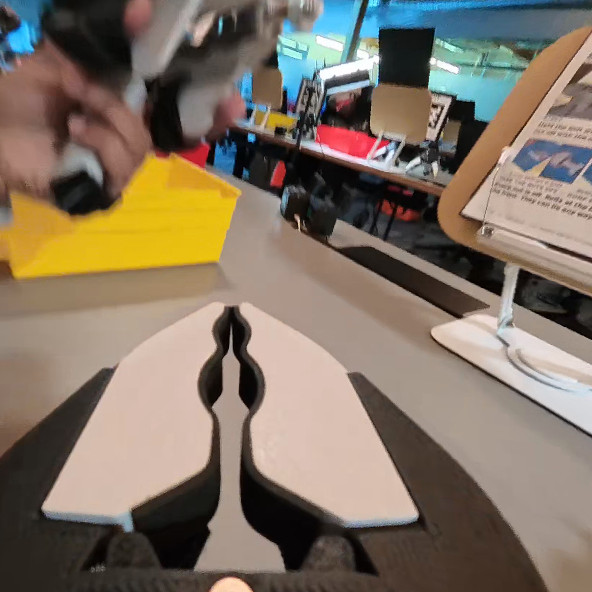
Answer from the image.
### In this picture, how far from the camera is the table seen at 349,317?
Depth: 52.3 cm.

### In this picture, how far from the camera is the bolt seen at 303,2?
Depth: 20.1 cm.

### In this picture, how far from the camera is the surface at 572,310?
Depth: 240.1 cm.

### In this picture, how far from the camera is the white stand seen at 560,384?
Depth: 48.1 cm.

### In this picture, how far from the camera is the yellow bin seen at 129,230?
Depth: 45.3 cm.

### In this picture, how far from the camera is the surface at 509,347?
Depth: 53.7 cm.

